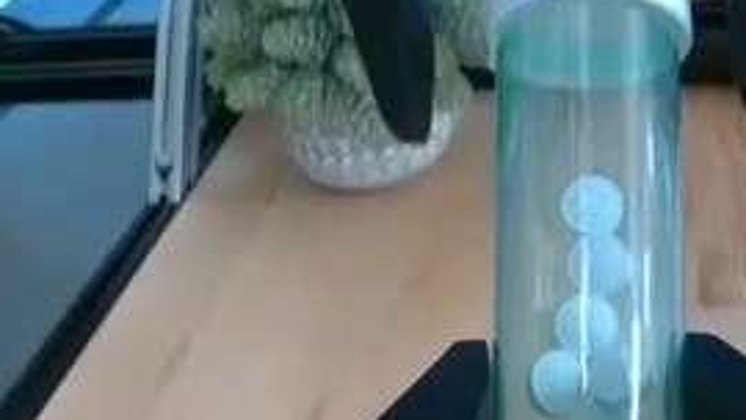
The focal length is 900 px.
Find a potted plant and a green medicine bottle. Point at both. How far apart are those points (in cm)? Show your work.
Potted plant: pixel (280, 42), depth ≈ 38.6 cm
Green medicine bottle: pixel (587, 9), depth ≈ 11.3 cm
Difference in the image plane ≈ 11.8 cm
Depth difference = 38.6 - 11.3 = 27.3 cm
Straight-line distance = √(difference in the image plane² + depth difference²) = √(11.8² + 27.3²) = 29.7 cm
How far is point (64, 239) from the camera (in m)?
0.47
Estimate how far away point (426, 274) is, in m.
0.41
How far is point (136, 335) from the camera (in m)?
0.41
